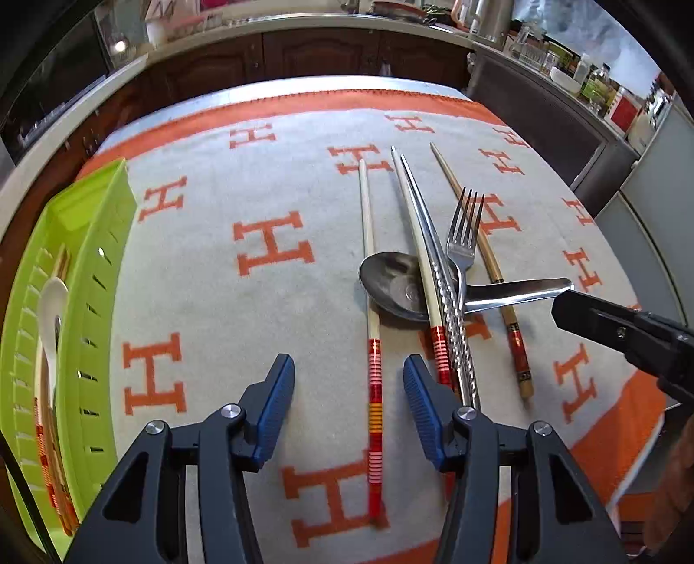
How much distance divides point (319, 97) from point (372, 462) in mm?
372

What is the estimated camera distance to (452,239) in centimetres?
16.6

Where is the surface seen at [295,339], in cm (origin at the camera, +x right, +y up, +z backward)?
(-2.5, -2.3, -13.3)

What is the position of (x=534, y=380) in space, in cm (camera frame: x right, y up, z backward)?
(11.6, -5.3, -12.7)

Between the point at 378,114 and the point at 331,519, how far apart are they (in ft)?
1.17

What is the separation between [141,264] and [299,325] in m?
0.13

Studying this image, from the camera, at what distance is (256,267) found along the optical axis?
15.1cm

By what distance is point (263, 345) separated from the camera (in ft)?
0.43

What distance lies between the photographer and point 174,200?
17.5cm

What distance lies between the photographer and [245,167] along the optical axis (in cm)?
19.5

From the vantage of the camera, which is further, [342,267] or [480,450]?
[342,267]

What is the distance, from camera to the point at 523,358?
5.05 inches

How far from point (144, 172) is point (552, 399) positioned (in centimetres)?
39.6

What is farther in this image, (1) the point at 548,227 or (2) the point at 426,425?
(1) the point at 548,227

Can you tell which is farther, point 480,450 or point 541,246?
point 541,246

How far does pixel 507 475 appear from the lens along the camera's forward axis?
0.10m

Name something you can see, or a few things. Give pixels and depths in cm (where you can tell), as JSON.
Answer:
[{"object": "green tray", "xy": [86, 304]}, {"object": "metal spoon", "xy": [392, 286], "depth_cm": 14.1}, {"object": "white spoon", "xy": [51, 304]}, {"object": "red-banded pale chopstick", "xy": [433, 306], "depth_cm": 13.3}, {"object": "brown chopstick", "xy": [490, 260], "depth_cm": 16.1}]

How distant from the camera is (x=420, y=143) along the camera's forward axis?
0.757 feet
